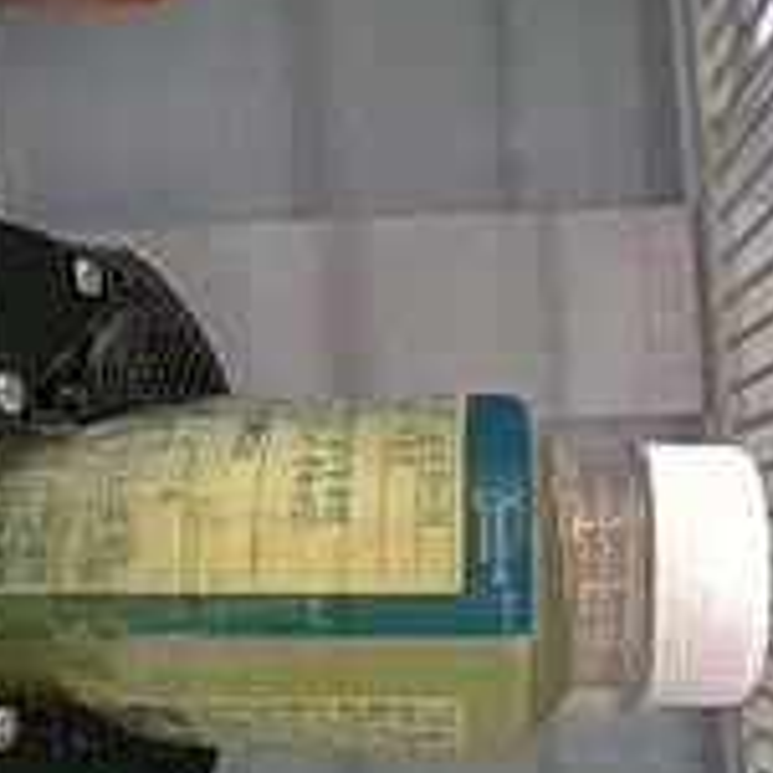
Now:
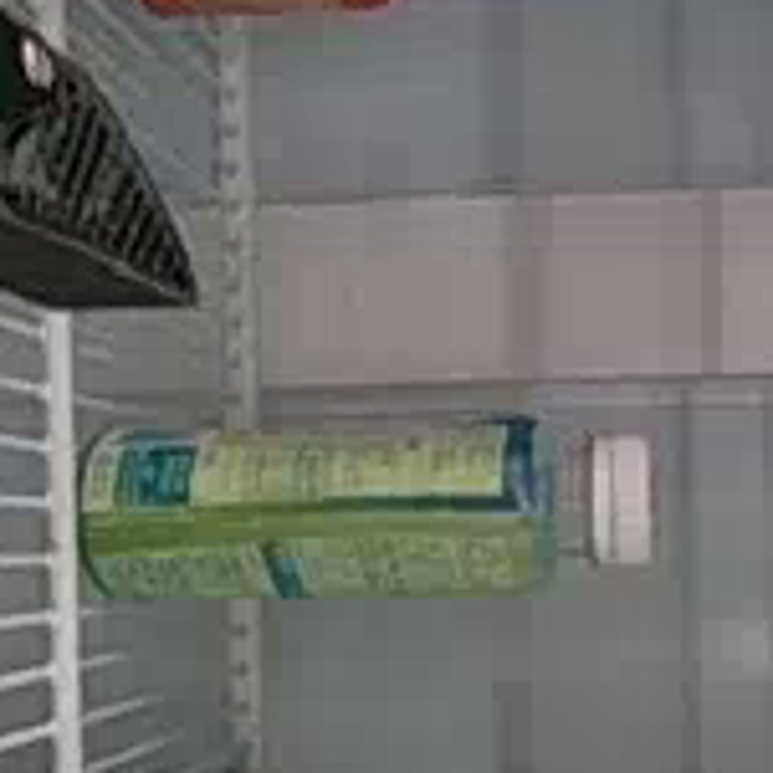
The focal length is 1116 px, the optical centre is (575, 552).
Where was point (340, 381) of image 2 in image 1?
hidden
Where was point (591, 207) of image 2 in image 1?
[415, 233]
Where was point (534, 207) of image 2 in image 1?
[352, 234]
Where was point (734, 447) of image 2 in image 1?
hidden
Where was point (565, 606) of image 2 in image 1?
hidden
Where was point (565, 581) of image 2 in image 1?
hidden
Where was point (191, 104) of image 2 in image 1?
out of view
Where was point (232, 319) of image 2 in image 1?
out of view
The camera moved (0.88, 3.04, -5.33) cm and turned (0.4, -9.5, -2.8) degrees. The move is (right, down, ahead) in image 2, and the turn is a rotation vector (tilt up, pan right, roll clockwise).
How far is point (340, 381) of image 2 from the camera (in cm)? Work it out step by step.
In image 1: hidden, so can't triangulate
Depth by eye ≈ 50.5 cm
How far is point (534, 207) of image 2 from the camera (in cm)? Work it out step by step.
In image 1: (352, 234)
Lens distortion: small
Corrected for the turn = (352, 234) rotated by (-0.4, 9.5, 2.8) degrees = (555, 242)
Disparity in y = 242 - 207 = 35 px
Pixels from centre = 242 - 552 = -310 px
Depth = (focal length * move down - pixels from centre * move ahead) / disparity = (1116 * 3.04 - (-310) * (-5.33)) / 35 = (3392.64 - 1652.3) / 35 = 1740.34 / 35 = 49.7 cm
